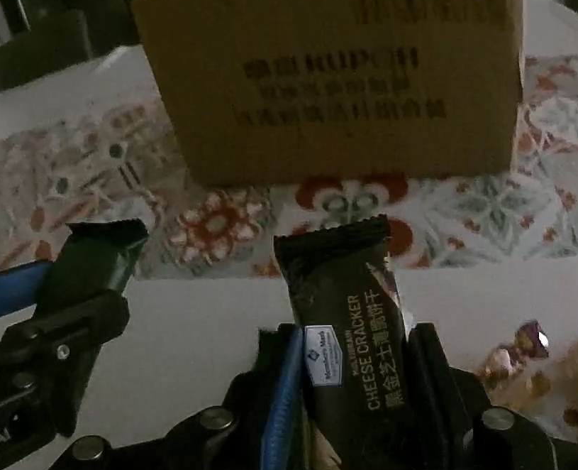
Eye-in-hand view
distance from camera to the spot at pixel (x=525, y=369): 169 millimeters
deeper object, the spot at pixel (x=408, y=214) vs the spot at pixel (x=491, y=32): The spot at pixel (x=408, y=214)
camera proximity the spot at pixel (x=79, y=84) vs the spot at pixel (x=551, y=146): The spot at pixel (x=551, y=146)
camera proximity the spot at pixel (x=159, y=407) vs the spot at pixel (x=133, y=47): The spot at pixel (x=159, y=407)
